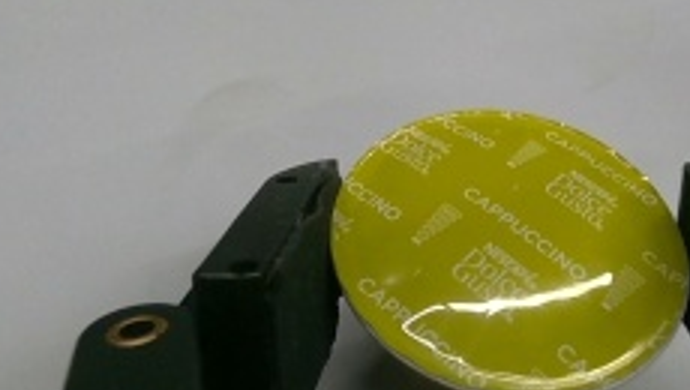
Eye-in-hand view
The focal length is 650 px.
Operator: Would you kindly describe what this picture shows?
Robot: A round, shiny yellow-green Dolce Gusto cappuccino capsule sits between dark gripper jaws in front of a plain, pale grey surface.
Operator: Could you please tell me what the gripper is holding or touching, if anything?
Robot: A yellow-green coffee capsule
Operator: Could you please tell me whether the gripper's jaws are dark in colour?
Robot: Yes, they are dark.
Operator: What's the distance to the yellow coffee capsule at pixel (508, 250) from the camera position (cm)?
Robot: around 9.0 cm
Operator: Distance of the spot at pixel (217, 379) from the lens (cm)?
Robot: around 7.6 cm
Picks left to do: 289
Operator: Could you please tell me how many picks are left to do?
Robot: There are 289 picks left to do.
